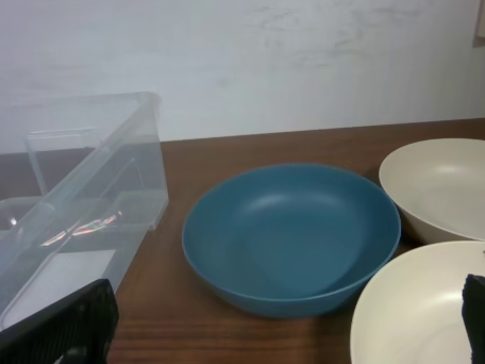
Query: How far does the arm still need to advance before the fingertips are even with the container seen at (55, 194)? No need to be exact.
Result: Around 133 millimetres
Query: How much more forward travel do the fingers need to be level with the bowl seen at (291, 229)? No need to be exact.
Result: Around 241 millimetres
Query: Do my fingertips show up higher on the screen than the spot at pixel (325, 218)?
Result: No
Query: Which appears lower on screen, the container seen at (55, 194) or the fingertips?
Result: The fingertips
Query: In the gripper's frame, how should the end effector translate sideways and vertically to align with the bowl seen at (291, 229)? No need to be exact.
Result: 10 millimetres to the right, 141 millimetres down
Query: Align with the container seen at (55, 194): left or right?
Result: Left
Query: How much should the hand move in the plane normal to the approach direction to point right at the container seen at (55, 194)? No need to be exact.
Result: 154 millimetres to the left, 40 millimetres down
